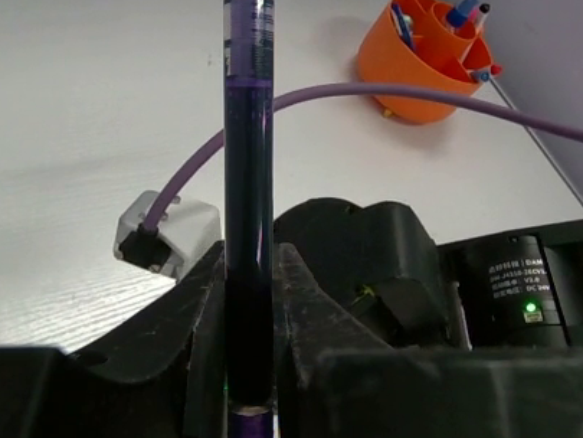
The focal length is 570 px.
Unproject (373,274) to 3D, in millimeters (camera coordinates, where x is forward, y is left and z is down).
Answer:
(208, -30, 20)

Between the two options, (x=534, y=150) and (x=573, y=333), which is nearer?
(x=573, y=333)

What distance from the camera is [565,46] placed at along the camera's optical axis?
805 mm

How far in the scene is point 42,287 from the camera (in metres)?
0.408

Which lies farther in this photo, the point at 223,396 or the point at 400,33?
the point at 400,33

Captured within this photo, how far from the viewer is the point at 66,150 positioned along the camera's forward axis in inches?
18.57

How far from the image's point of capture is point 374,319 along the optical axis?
8.52 inches

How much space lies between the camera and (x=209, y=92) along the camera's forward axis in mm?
578

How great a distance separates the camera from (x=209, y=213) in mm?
302

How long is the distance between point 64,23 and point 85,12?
0.101 ft

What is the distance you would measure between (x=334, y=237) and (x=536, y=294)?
0.093 metres

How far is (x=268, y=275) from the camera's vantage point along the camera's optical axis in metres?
0.115

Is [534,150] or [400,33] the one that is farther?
[534,150]

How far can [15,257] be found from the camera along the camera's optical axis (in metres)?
0.410

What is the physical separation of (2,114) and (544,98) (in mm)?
739

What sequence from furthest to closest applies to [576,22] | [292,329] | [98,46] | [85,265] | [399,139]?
[576,22] → [399,139] → [98,46] → [85,265] → [292,329]

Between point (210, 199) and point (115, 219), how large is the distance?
8.9 centimetres

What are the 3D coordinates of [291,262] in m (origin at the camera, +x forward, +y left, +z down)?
(0.125, 0.000, 0.009)

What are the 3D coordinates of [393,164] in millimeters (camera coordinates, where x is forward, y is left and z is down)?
(647, -117, -62)

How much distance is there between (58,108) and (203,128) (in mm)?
136

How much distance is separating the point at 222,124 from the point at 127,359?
0.505 m

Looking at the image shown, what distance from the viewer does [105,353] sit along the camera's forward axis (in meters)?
0.076

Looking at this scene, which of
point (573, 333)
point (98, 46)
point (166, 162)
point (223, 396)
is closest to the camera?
point (223, 396)
